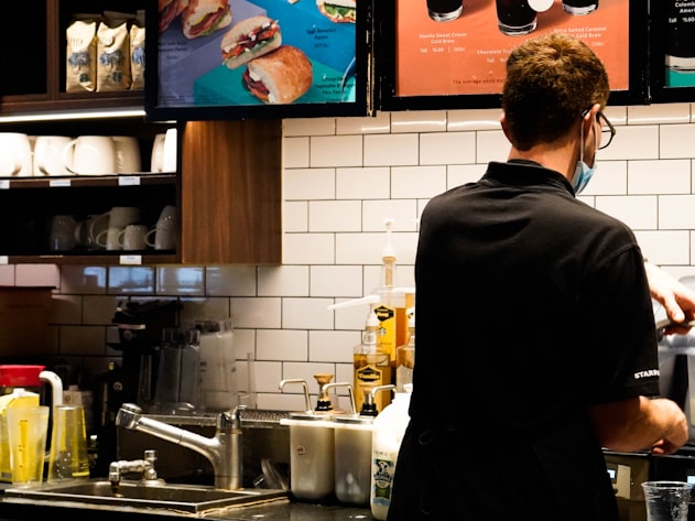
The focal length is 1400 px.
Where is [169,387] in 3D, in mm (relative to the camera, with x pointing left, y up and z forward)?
(581, -412, 4564)

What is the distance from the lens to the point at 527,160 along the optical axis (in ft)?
8.66

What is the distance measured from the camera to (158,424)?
418 cm

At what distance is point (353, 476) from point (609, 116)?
4.25ft

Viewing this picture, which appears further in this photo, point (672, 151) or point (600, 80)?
point (672, 151)

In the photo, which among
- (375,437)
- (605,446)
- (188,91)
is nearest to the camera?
(605,446)

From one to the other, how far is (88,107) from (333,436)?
140cm

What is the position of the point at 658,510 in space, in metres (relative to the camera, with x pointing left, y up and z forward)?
(-0.69, -0.56, 3.13)

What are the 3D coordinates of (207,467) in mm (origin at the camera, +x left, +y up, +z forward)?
(443, -655, 4441)

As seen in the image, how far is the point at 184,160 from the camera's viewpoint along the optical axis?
14.2ft

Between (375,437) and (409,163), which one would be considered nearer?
(375,437)

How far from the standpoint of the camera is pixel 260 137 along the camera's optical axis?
14.9 ft

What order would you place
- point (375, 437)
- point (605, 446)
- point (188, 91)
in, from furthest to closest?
point (188, 91)
point (375, 437)
point (605, 446)

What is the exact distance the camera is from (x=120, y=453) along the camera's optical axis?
174 inches

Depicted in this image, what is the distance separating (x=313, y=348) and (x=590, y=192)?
106 centimetres

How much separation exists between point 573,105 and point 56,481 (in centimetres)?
235

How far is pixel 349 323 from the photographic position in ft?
14.7

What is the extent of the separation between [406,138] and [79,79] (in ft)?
3.59

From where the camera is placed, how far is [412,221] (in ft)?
14.4

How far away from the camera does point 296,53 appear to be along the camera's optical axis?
4.20 metres

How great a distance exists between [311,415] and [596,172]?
1097mm

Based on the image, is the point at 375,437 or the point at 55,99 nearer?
the point at 375,437

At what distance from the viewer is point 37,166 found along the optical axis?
4.62 meters
